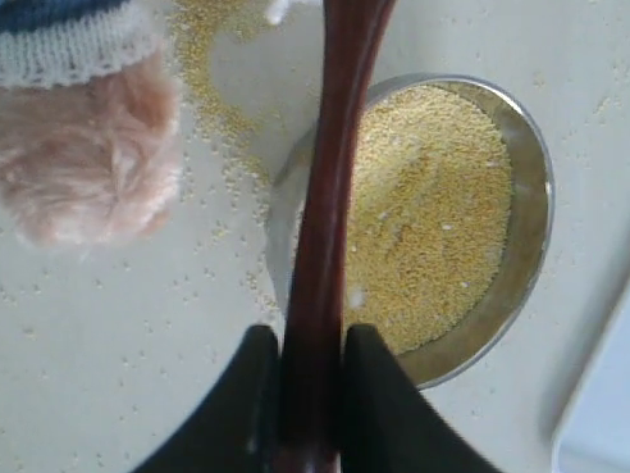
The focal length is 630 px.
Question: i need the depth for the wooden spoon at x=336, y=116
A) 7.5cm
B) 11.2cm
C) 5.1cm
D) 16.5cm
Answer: B

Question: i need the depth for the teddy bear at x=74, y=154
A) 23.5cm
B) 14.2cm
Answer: B

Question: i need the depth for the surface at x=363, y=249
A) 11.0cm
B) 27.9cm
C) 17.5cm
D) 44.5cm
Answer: B

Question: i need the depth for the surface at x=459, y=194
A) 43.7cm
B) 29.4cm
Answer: B

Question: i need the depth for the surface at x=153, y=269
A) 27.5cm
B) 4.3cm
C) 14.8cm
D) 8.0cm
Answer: A

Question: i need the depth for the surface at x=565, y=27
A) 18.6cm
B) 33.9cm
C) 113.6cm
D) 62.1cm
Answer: B

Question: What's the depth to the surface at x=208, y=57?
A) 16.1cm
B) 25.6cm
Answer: B

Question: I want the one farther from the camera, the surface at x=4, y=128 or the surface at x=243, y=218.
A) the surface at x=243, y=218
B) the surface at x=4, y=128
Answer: A

